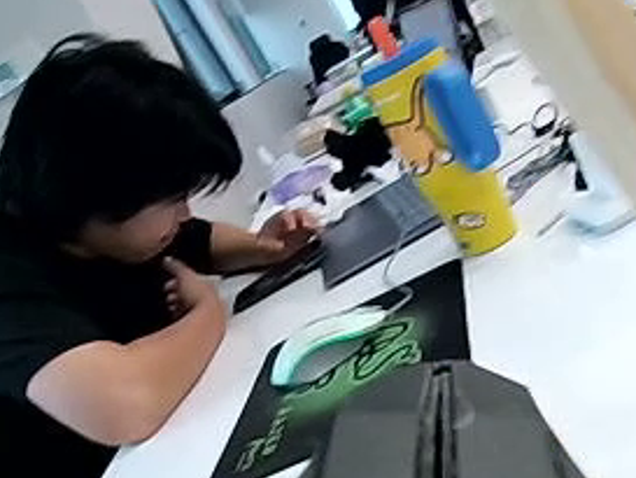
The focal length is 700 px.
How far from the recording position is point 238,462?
1.946ft

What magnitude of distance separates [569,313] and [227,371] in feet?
1.454

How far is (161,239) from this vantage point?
1000 millimetres

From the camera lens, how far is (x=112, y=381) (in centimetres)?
77.7

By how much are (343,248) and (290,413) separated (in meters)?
0.422

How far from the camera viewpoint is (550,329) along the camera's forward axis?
500 mm

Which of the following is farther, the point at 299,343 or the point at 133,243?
the point at 133,243

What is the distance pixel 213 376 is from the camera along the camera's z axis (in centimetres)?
83.3

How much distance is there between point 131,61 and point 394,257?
0.408 m

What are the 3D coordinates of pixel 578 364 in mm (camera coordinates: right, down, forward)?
(170, 81, 436)

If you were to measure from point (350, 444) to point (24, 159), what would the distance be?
96.1 cm

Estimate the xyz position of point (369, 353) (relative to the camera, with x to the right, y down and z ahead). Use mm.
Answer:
(47, 106, 647)

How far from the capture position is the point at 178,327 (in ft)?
2.932

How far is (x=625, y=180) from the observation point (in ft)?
0.664

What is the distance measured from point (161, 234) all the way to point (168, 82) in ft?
0.631

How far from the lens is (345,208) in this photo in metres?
1.227

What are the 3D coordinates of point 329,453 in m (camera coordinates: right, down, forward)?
(0.001, 0.023, 0.074)

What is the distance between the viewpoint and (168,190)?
96.5cm

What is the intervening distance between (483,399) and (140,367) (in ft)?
2.501
